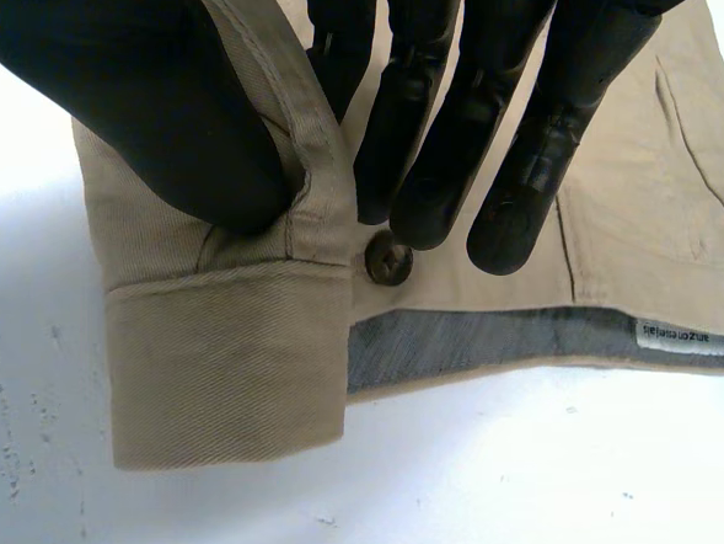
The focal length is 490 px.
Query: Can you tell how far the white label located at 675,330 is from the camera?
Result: It's about 0.24 m away.
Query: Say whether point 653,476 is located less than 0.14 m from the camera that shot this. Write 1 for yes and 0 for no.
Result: 0
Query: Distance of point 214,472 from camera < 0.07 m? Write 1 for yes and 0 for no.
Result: 0
